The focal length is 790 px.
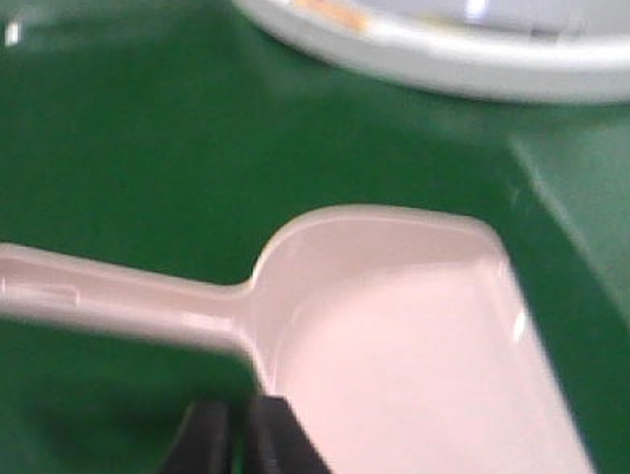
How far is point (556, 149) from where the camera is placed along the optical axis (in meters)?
0.616

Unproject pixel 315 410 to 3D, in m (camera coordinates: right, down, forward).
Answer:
(0.000, 0.087, 0.399)

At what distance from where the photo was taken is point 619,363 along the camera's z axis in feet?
1.484

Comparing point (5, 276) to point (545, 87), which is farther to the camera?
point (545, 87)

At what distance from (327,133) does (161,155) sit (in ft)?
0.419

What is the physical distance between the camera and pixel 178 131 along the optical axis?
23.61 inches

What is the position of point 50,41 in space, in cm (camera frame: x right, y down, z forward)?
(-23.3, -17.3, 69.4)

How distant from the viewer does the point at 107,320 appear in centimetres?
33.7

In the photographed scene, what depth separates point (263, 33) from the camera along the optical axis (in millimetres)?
734

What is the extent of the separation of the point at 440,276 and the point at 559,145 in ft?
0.645

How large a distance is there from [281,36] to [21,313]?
454mm

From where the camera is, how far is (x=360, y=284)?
1.522 feet

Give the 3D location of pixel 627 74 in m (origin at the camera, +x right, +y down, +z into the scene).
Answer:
(0.241, -0.126, 0.658)

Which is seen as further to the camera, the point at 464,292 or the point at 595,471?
the point at 464,292

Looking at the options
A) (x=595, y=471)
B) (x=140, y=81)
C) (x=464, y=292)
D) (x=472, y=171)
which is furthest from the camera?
(x=140, y=81)

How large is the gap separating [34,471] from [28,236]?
17.7 cm

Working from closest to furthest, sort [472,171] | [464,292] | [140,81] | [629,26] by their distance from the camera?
[464,292] → [472,171] → [140,81] → [629,26]

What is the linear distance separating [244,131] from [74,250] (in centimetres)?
17.6

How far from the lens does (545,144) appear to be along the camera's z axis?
0.619 meters

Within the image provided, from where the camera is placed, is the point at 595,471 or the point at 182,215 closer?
the point at 595,471

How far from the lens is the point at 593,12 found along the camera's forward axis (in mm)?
1122

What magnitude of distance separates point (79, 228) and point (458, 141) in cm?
28.8

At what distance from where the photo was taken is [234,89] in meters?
0.652
